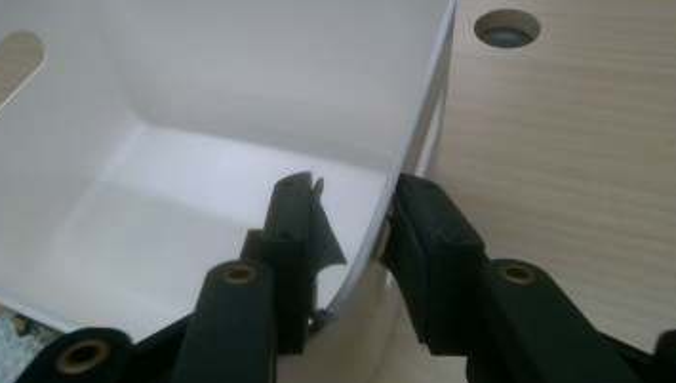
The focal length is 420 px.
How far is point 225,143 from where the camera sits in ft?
0.970

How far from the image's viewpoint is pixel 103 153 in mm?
286

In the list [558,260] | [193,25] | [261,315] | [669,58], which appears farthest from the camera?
[669,58]

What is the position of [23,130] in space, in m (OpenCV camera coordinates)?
(-0.195, -0.038, 0.244)

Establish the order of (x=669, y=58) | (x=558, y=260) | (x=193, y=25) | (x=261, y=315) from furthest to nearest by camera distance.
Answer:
(x=669, y=58)
(x=193, y=25)
(x=558, y=260)
(x=261, y=315)

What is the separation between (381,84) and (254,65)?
8.4 centimetres

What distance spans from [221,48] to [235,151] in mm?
71

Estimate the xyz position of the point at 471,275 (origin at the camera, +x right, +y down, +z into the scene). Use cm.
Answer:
(2.4, 1.5, 7.6)

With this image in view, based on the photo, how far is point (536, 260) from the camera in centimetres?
23.5

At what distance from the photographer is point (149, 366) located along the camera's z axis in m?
0.063

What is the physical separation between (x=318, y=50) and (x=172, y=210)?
0.142m

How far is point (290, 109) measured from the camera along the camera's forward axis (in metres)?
0.281

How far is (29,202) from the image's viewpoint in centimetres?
24.7

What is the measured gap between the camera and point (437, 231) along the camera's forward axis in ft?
0.252

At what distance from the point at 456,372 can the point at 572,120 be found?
0.180m

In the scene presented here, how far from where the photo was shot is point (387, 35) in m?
0.225

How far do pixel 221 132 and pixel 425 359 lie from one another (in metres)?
0.200

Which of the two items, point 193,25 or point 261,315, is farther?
point 193,25

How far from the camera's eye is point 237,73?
0.272 meters

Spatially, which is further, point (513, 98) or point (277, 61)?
point (513, 98)

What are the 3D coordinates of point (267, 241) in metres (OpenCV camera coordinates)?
(-0.013, 0.009, 0.076)

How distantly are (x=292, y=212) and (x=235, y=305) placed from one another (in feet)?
0.090
